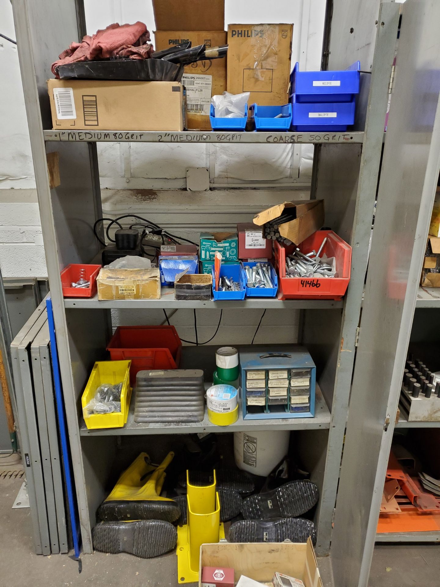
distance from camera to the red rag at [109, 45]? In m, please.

About 1.6 metres

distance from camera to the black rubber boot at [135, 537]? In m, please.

About 2.1 metres

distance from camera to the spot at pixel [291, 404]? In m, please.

About 2.0 metres

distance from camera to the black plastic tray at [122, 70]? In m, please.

About 1.6 metres

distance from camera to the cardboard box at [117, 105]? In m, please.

About 1.6 metres

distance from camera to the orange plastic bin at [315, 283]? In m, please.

About 1.7 metres

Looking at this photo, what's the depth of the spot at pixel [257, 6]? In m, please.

About 2.1 metres

